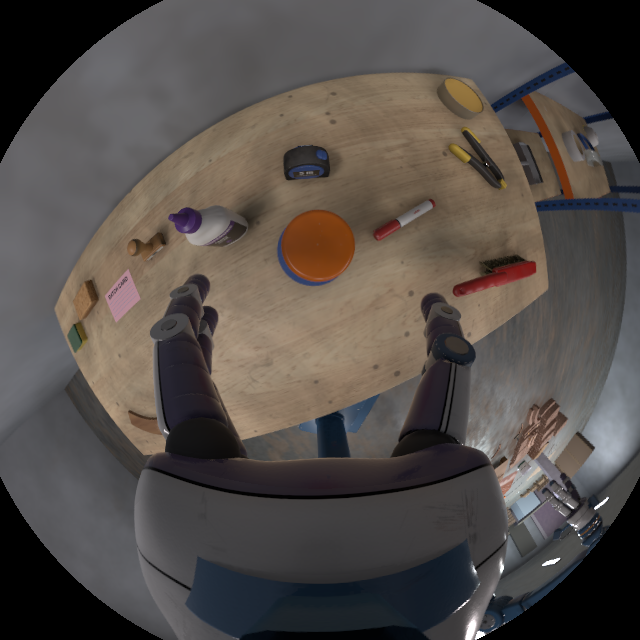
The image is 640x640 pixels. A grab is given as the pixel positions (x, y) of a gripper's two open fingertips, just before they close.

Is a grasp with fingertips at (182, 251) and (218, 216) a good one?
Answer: No

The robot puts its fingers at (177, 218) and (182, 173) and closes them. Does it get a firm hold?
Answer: No

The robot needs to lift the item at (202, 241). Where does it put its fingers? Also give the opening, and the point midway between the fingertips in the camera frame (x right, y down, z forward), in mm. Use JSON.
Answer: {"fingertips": [[186, 245], [189, 197]], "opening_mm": 55, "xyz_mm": [-144, -108, 185]}

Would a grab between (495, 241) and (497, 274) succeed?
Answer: No

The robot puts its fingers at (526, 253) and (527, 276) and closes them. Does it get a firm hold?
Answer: No

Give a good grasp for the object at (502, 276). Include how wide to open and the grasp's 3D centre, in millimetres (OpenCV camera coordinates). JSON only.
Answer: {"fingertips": [[494, 261], [496, 288]], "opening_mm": 55, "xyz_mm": [347, -89, 319]}

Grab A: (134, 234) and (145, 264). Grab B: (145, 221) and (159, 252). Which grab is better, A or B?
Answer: A

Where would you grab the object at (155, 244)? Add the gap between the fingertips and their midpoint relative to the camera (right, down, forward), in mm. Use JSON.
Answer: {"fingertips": [[134, 232], [148, 263]], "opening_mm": 72, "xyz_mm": [-320, -129, 274]}

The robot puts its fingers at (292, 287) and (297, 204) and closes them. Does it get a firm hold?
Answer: Yes

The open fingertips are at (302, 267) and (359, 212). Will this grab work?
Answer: No

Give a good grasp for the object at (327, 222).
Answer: [[278, 229], [355, 266]]

